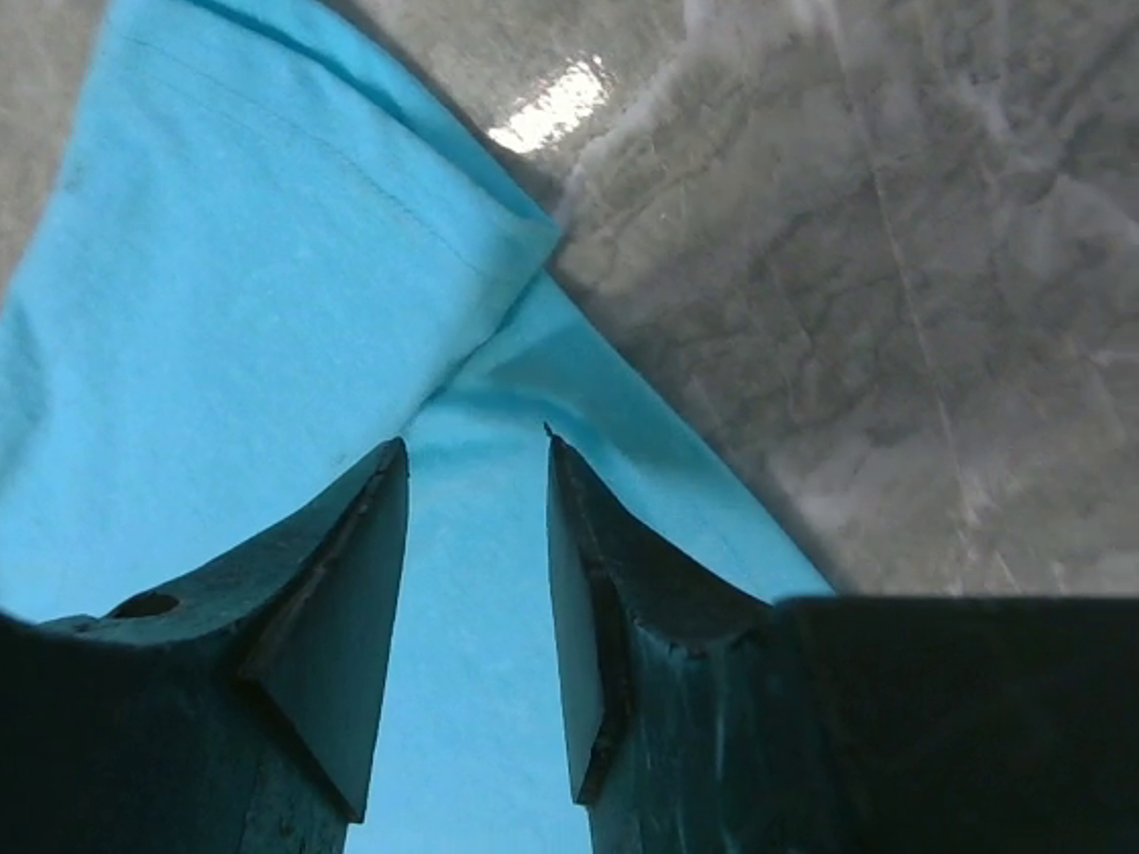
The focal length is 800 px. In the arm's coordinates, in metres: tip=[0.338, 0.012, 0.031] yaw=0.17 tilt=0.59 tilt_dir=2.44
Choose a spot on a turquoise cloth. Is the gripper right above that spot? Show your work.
Turquoise cloth: at (280, 274)
Going straight down, the gripper lands at: (506, 426)
Gap right in the image ≈ -0.050 m
Gap up in the image ≈ 0.027 m
Image right, in the arm's axes = (cos(yaw), sin(yaw)) = (cos(0.17), sin(0.17)) = (0.986, 0.169)
Image up, in the arm's axes = (-sin(yaw), cos(yaw)) = (-0.169, 0.986)
Move = gap right * image right + gap up * image up = -0.050 * (0.986, 0.169) + 0.027 * (-0.169, 0.986) = (-0.054, 0.018) m
New position = tip + move = (0.338, 0.012) + (-0.054, 0.018) = (0.284, 0.030) m
Distance to move = sqrt((-0.054)^2 + 0.018^2) = 0.057 m
Lined up (within 0.02 m)? 0.057 >= 0.02, so no
